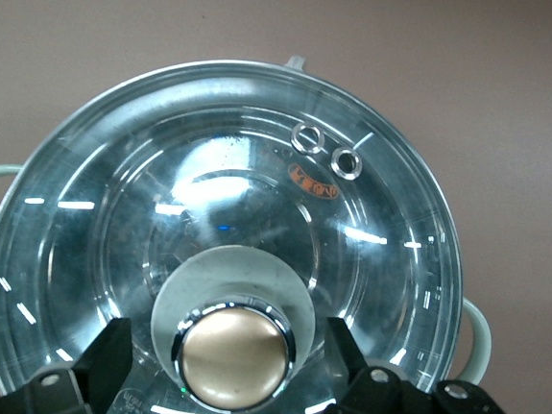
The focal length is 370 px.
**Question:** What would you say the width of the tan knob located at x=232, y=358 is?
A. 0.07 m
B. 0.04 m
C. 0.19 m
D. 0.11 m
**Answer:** B. 0.04 m

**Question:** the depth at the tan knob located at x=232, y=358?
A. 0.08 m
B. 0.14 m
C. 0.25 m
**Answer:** B. 0.14 m

